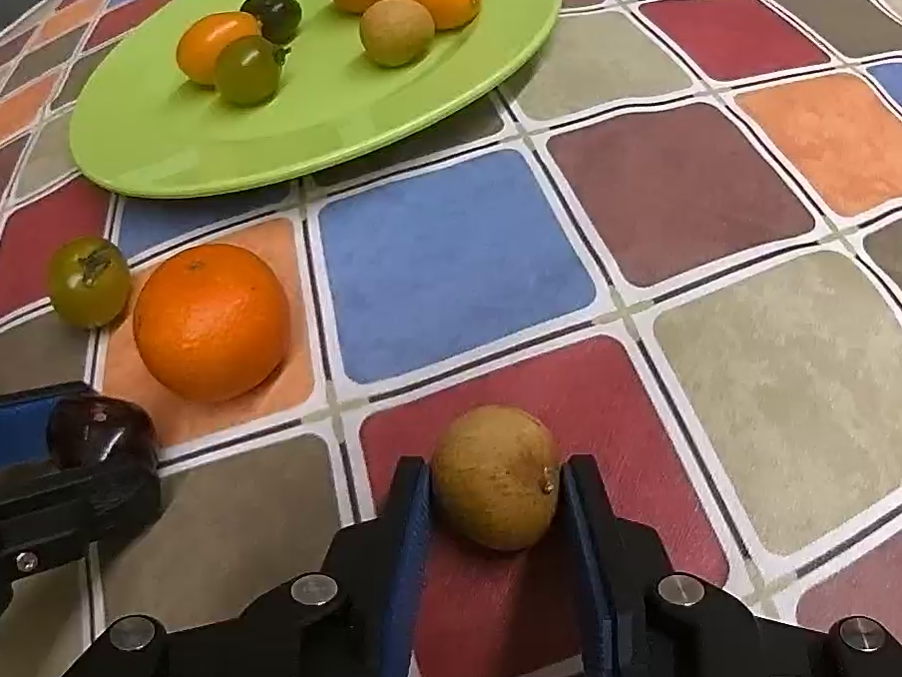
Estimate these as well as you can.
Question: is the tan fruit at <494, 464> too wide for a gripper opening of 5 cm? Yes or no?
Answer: no

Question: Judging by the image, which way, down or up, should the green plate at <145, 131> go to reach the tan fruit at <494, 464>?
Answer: down

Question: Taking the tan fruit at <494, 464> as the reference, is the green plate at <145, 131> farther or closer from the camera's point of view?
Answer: farther

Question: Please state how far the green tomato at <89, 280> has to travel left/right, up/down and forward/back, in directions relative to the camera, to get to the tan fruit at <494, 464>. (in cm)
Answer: 12.0 cm to the right; 3.7 cm down; 4.4 cm back

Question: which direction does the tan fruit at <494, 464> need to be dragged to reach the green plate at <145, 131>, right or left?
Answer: left

